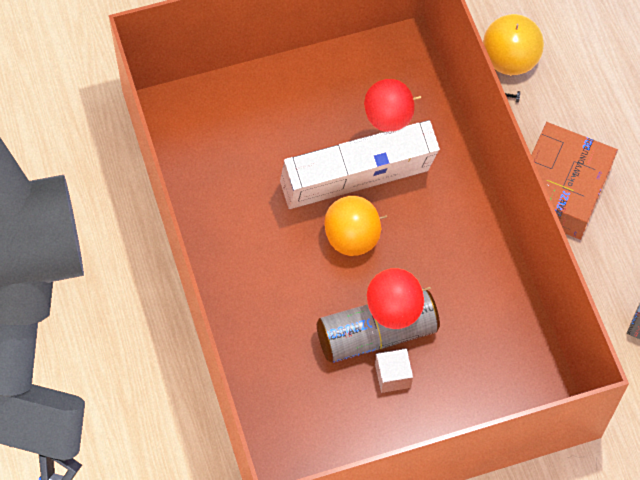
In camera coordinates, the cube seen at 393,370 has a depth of 1.8 m.
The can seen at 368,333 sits 1.8 m from the camera.
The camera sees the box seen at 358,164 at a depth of 1.9 m.
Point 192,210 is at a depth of 1.9 m.
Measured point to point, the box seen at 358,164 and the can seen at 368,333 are 0.2 m apart.
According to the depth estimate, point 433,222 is 1.9 m from the camera.
